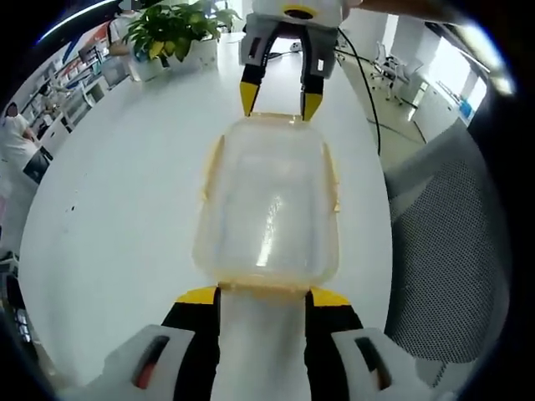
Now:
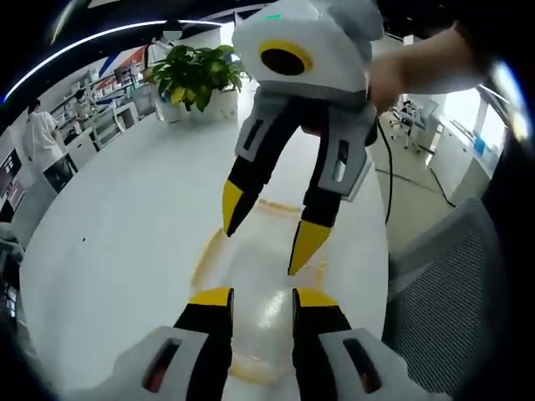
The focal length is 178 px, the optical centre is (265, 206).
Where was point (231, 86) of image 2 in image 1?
[210, 36]
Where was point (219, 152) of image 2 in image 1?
[204, 94]
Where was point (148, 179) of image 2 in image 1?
[132, 131]
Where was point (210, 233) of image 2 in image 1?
[206, 161]
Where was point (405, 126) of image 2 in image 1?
[387, 79]
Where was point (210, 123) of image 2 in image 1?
[189, 72]
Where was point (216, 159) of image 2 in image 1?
[202, 99]
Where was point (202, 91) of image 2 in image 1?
[181, 42]
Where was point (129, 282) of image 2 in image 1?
[124, 233]
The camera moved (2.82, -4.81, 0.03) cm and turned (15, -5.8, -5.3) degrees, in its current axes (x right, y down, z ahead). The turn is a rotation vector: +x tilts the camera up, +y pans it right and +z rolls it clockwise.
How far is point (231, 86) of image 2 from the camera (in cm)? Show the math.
Match in image 1: (210, 36)
Lens distortion: too large to triangulate
Depth: about 51.7 cm
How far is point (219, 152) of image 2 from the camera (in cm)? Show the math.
Match in image 1: (204, 94)
Lens distortion: too large to triangulate
Depth: about 43.2 cm
